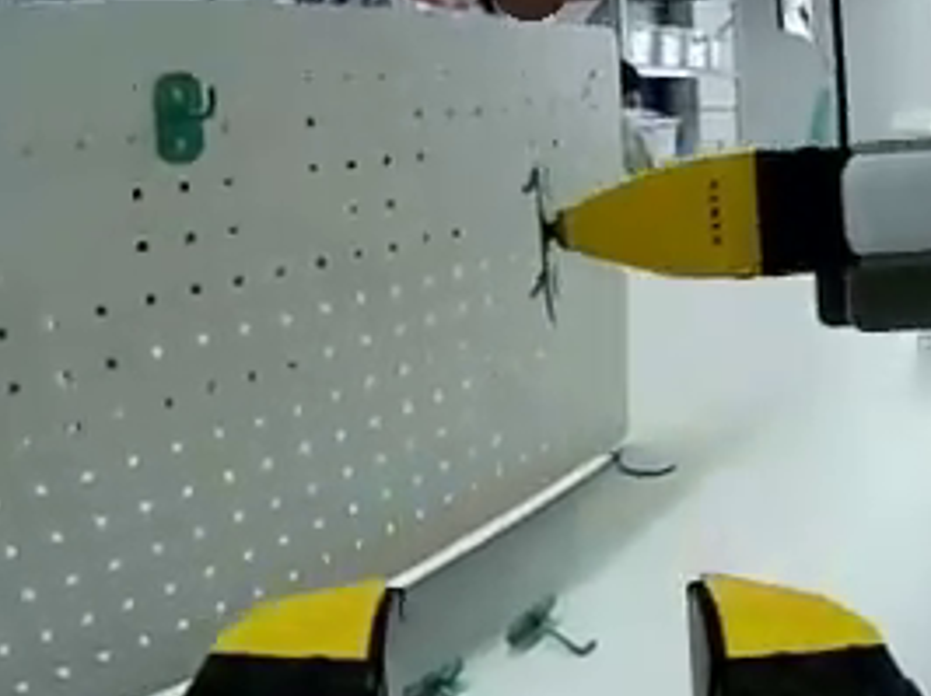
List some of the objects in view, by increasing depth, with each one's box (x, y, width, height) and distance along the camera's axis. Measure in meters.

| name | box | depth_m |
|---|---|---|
| green plastic hook | [150, 70, 67, 94] | 0.323 |
| green plastic hook | [504, 598, 94, 60] | 0.404 |

